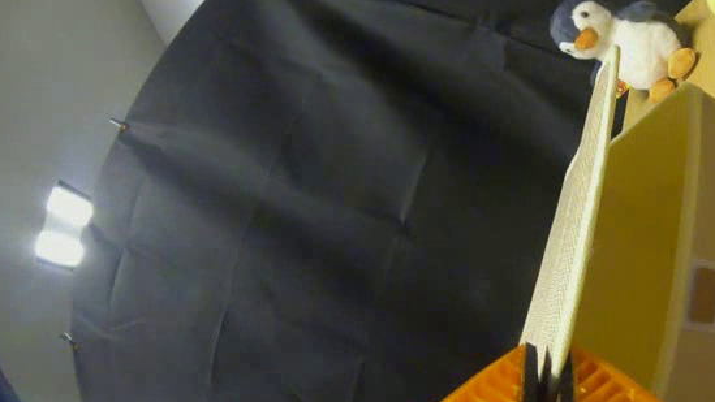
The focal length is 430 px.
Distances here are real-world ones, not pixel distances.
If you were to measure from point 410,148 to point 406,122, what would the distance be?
0.079 metres

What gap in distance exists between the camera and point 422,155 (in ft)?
3.367

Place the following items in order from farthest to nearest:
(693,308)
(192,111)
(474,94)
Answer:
(192,111) → (474,94) → (693,308)

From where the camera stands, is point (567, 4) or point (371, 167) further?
point (371, 167)

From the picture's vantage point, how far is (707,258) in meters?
0.139

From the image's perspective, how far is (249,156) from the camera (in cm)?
109.7

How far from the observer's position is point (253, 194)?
3.516 feet

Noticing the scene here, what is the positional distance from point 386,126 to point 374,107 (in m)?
0.070

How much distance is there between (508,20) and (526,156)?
16.11 inches

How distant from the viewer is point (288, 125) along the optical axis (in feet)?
3.614

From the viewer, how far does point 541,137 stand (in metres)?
0.993

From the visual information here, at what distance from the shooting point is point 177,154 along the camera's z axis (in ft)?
3.735

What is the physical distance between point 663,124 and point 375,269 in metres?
0.823

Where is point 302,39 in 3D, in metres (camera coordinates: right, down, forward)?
(-0.193, -0.509, 1.160)

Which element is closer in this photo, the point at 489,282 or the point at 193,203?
the point at 489,282

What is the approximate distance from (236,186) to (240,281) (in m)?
0.264

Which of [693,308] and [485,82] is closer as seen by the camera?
[693,308]

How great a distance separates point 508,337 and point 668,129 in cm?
81.9

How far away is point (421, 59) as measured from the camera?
1.061 meters

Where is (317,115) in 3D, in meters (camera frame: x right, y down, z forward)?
(-0.114, -0.245, 1.095)

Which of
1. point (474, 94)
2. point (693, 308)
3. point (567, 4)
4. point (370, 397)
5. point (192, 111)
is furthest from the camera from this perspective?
point (192, 111)

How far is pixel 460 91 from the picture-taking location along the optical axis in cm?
104.7

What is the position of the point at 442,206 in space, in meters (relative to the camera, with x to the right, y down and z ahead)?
(0.198, 0.014, 0.991)
